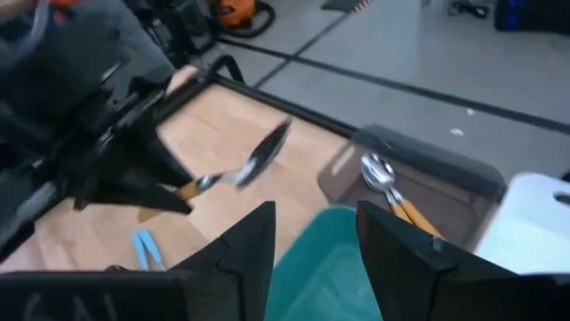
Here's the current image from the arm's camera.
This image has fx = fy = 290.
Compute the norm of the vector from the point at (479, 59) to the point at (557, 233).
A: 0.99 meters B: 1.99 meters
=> B: 1.99 meters
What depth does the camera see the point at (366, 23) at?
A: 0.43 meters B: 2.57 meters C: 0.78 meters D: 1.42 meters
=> B: 2.57 meters
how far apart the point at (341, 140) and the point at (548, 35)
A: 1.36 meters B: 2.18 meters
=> B: 2.18 meters
